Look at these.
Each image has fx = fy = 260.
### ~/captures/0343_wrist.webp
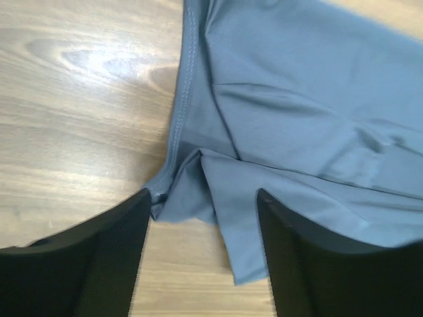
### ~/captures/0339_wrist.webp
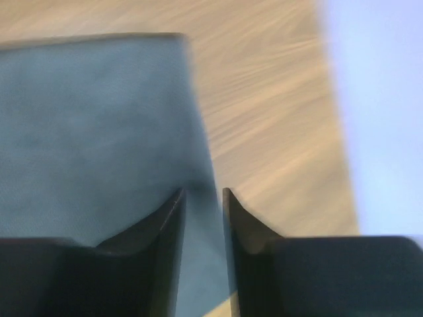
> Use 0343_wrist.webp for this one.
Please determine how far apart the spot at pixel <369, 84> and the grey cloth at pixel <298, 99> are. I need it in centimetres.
Close to 7.7 cm.
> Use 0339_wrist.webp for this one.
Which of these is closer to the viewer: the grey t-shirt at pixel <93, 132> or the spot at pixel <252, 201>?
The grey t-shirt at pixel <93, 132>, it seems.
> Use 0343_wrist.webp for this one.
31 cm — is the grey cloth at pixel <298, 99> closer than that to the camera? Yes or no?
Yes
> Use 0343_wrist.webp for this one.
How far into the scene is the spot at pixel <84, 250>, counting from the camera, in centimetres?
Roughly 7.2 cm from the viewpoint.
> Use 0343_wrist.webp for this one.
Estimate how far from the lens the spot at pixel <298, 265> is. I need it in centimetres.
7.6 cm from the camera.
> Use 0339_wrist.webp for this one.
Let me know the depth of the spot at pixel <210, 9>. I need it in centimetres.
Somewhere near 17.2 cm.
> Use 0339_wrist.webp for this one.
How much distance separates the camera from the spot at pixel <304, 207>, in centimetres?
Looks like 25.4 cm.
